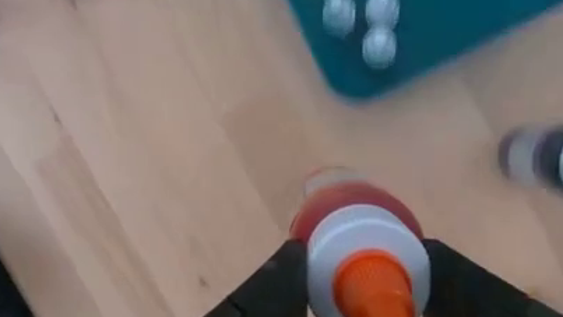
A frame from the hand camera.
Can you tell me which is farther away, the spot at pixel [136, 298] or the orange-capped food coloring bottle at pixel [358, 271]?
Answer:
the spot at pixel [136, 298]
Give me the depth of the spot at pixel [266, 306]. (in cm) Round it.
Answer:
7cm
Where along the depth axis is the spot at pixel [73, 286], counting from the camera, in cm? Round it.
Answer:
32cm
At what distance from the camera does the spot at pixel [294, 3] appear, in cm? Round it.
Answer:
28cm
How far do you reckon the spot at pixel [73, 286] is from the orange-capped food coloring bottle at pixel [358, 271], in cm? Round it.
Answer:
29cm
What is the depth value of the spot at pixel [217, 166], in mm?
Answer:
297mm
